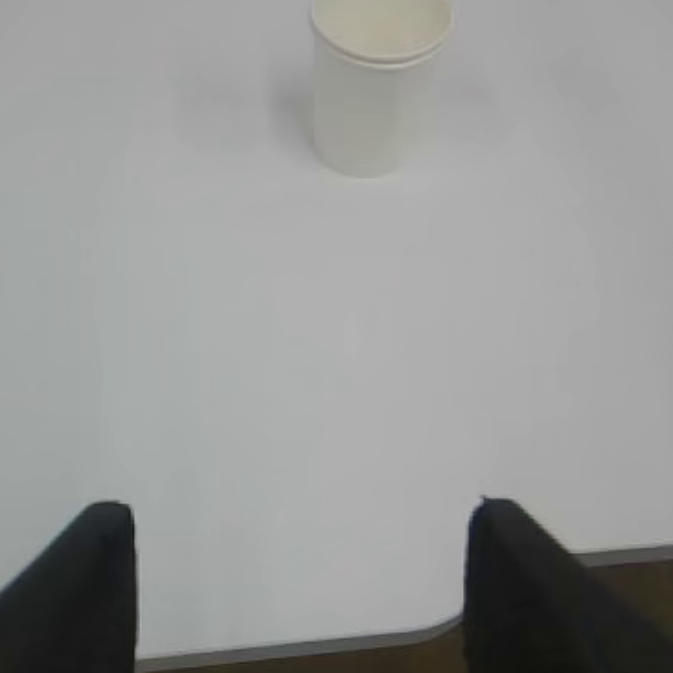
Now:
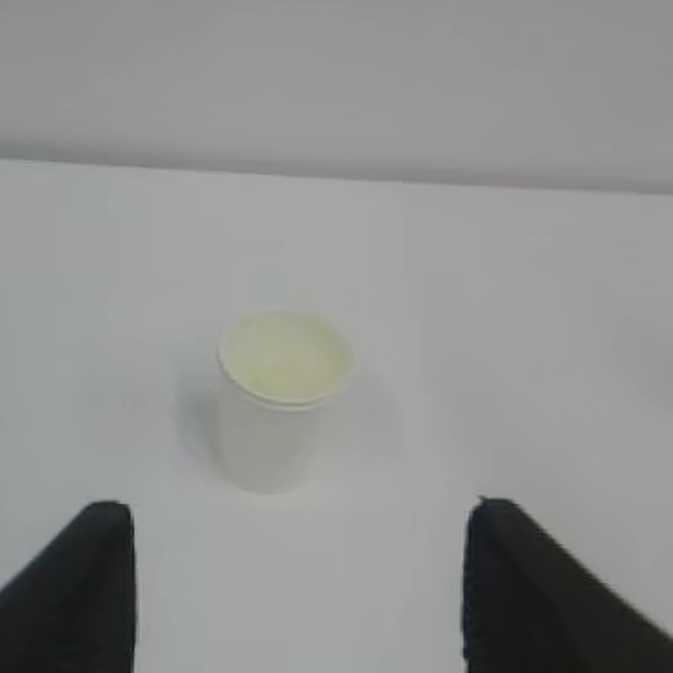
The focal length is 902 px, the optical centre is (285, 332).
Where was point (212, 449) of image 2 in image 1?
[307, 137]
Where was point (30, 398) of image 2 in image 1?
[122, 95]
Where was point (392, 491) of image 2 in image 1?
[495, 170]
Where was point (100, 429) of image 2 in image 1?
[194, 121]
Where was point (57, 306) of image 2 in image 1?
[141, 7]
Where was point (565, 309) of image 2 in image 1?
out of view
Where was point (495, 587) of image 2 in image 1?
on the gripper
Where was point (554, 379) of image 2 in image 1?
[672, 56]
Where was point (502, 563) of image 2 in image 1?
on the gripper
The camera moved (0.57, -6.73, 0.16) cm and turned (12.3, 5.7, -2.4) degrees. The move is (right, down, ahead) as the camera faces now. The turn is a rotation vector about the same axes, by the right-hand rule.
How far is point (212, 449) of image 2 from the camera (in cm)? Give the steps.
Match in image 1: (307, 137)
Lens distortion: small
With the camera's turn undone = (307, 137) rotated by (-12.3, -5.7, 2.4) degrees = (221, 333)
Disparity in y = 333 - 449 = -116 px
Pixels from centre = 333 - 332 = 1 px
Depth = (focal length · move down - pixels from centre · move ahead) / disparity = (902 · (-6.73) - 1 · 0.16) / (-116) = (-6070.46 - 0.16) / (-116) = -6070.62 / (-116) = 52.3 cm
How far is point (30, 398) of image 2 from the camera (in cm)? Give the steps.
Match in image 1: (122, 95)
Lens distortion: small
With the camera's turn undone = (122, 95) rotated by (-12.3, -5.7, 2.4) degrees = (40, 283)
Disparity in y = 283 - 398 = -115 px
Pixels from centre = 283 - 332 = -49 px
Depth = (focal length · move down - pixels from centre · move ahead) / disparity = (902 · (-6.73) - (-49) · 0.16) / (-115) = (-6070.46 - (-7.84)) / (-115) = -6062.62 / (-115) = 52.7 cm
